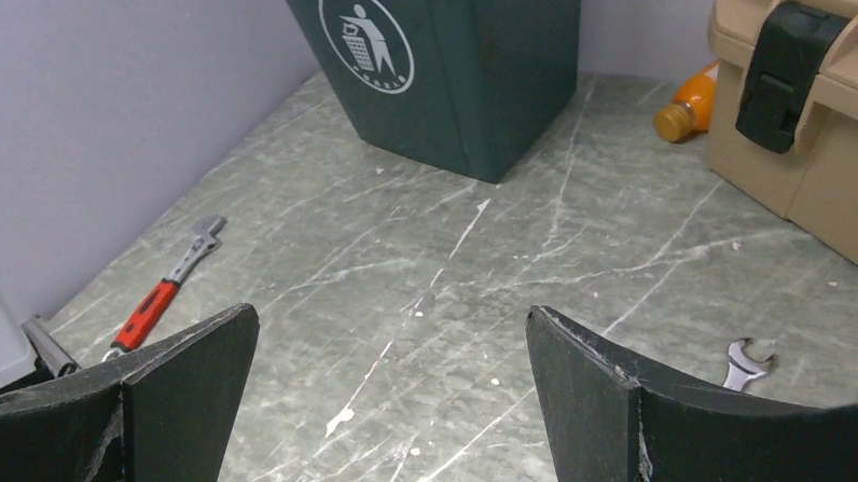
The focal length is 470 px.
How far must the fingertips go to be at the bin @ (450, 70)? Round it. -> about 0.38 m
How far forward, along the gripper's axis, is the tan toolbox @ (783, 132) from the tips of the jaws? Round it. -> about 0.23 m
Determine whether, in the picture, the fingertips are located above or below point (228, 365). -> above
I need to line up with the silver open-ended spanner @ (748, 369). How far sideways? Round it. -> right by 0.28 m
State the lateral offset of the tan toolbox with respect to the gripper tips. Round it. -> right by 0.30 m
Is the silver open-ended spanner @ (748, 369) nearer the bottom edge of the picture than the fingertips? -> yes
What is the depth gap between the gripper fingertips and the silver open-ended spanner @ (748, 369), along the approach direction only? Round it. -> about 0.09 m
